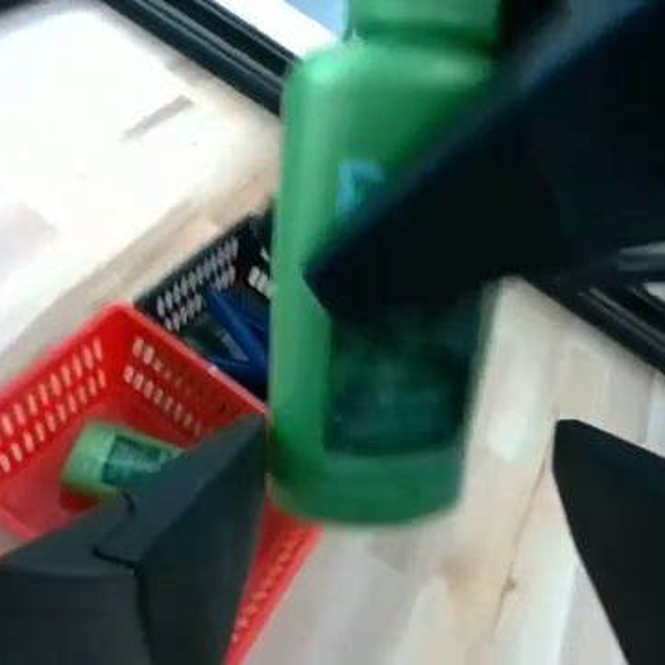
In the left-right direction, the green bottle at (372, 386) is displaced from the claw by 0.8 cm left.
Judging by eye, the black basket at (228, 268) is 38.7 cm from the camera.
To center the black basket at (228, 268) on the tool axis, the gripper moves 9.5 cm left and 3.5 cm down.
